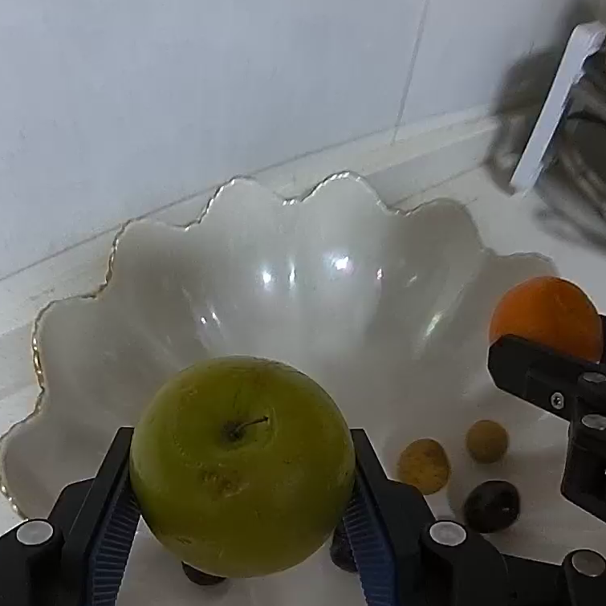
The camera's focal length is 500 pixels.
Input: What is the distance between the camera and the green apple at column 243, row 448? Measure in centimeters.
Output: 8.9 centimeters.
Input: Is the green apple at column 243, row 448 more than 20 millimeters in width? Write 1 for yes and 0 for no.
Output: 1
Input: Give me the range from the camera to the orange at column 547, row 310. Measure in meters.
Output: 0.143 meters.
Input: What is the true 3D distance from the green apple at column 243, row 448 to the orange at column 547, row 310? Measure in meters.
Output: 0.118 meters.
